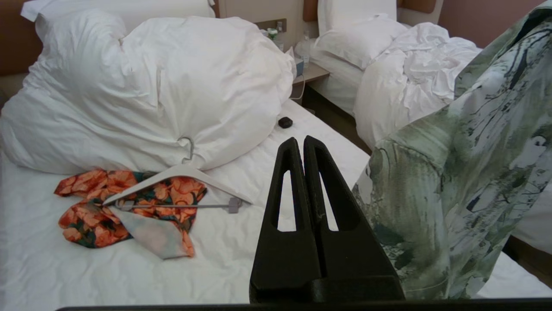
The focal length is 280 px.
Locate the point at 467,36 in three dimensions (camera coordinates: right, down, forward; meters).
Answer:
(1.568, -1.009, 2.262)

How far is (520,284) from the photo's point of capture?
0.697 m

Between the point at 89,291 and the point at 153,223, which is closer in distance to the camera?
the point at 89,291

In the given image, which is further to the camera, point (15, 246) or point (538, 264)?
point (538, 264)

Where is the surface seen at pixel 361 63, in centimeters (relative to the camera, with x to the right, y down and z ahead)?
(49.8, -56.0, 162.0)

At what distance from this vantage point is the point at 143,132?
0.875 metres

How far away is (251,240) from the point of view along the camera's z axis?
2.565ft

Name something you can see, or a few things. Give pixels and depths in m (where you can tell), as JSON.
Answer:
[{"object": "orange-red garment", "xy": [120, 231], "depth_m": 0.771}, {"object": "shirt", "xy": [453, 194]}, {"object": "wide white hanger", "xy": [180, 172]}]

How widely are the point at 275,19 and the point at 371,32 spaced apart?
665mm

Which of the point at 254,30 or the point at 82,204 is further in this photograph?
the point at 254,30

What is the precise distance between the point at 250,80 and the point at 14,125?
790 mm

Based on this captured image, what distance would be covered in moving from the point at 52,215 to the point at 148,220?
0.304 meters

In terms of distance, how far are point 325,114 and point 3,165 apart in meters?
1.740

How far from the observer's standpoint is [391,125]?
139.5 cm

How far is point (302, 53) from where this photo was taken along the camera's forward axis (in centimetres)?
190.5

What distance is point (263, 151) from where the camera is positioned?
3.536 ft

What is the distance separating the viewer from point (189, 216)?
0.826 metres

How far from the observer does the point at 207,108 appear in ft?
2.999
